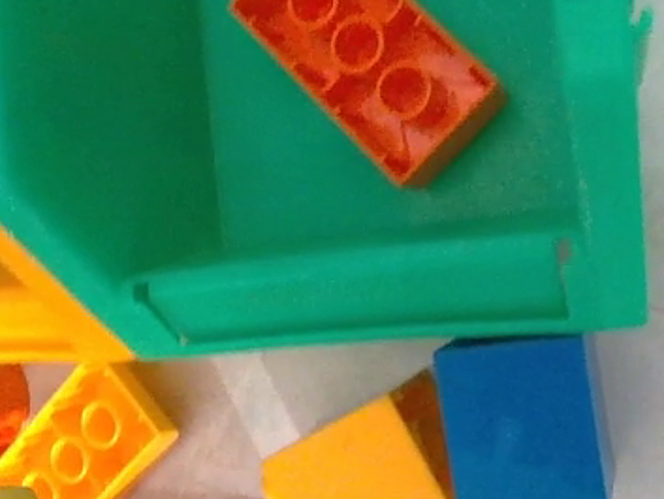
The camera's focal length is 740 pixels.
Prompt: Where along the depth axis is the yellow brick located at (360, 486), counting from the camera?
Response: The yellow brick located at (360, 486) sits about 16.7 centimeters away.

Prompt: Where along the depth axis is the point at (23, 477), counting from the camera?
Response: The point at (23, 477) sits about 22.3 centimeters away.

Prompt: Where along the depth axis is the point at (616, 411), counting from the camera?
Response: The point at (616, 411) sits about 17.5 centimeters away.

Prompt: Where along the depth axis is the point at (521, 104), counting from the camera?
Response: The point at (521, 104) sits about 17.7 centimeters away.

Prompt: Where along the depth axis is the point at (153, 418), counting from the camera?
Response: The point at (153, 418) sits about 20.2 centimeters away.

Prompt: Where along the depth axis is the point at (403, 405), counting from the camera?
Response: The point at (403, 405) sits about 16.8 centimeters away.

